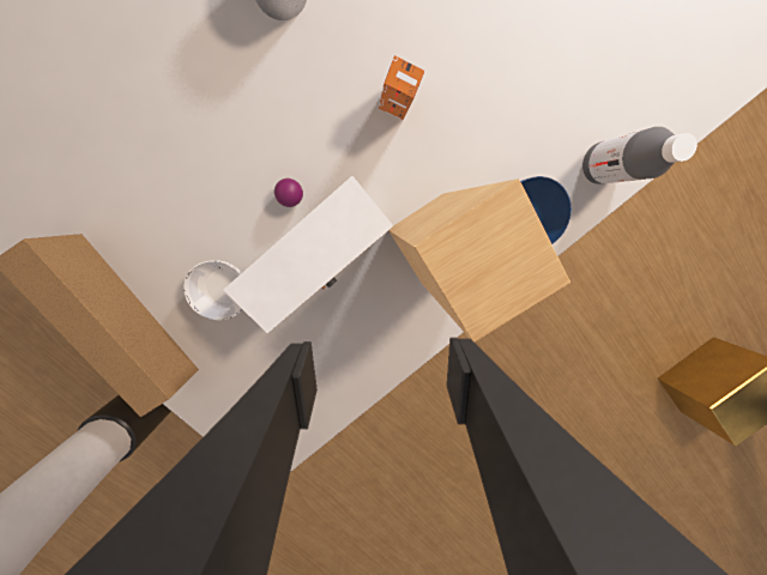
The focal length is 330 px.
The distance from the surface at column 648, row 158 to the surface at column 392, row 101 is 32.4 cm.
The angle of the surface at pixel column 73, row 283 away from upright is 1°.
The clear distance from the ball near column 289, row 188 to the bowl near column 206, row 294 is 11.1 cm.
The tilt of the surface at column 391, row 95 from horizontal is 90°.
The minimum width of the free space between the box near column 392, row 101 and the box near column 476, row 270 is 11.8 cm.
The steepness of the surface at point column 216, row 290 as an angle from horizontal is 1°.
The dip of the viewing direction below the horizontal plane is 76°.
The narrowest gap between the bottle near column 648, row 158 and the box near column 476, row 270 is 20.2 cm.
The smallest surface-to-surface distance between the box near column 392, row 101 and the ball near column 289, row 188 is 15.3 cm.
